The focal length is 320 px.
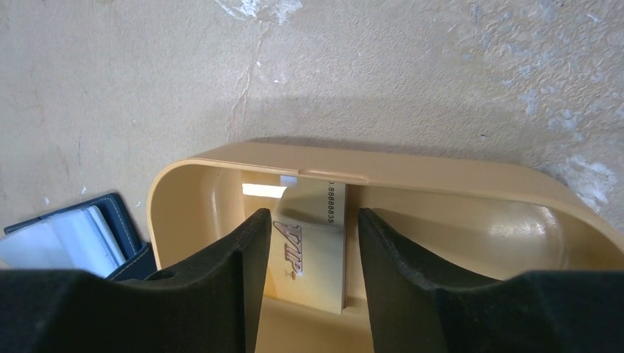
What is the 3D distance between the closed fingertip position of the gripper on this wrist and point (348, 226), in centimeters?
1.9

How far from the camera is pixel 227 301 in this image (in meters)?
0.077

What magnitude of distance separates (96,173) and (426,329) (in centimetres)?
24.7

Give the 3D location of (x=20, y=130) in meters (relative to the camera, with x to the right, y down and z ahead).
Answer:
(-0.229, -0.040, 0.243)

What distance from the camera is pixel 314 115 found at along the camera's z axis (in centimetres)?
15.1

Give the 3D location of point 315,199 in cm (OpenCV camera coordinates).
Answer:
(-0.1, 0.8, 14.6)

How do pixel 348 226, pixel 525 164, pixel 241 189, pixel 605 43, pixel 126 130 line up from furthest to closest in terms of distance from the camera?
1. pixel 126 130
2. pixel 241 189
3. pixel 348 226
4. pixel 525 164
5. pixel 605 43

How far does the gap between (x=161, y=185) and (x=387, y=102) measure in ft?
0.351

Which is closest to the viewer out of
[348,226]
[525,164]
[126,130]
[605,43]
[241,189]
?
[605,43]

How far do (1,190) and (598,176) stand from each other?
421mm

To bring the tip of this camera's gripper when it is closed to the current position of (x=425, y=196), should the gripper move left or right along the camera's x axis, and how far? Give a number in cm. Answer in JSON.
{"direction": "right", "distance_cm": 4.9}

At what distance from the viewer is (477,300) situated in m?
0.045

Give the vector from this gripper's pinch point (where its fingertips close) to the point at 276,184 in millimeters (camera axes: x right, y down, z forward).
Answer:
(-18, -14, 2)

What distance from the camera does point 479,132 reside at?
5.02 inches

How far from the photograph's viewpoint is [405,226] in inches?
5.88

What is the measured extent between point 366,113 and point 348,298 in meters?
0.098

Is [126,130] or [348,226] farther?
[126,130]

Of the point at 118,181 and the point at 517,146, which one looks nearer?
the point at 517,146

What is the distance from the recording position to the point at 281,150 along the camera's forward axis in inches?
5.67

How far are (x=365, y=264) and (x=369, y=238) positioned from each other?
0.015m

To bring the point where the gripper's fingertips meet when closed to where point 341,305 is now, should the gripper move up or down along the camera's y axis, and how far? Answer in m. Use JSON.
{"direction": "down", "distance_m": 0.048}

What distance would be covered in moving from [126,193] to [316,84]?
0.530 feet

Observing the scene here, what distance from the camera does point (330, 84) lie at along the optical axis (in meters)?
0.143

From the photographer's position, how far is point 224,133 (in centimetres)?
17.3

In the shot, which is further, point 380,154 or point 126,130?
point 126,130

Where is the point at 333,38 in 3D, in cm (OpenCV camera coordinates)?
(0.7, -6.2, 13.7)

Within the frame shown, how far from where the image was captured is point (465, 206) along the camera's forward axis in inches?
5.41
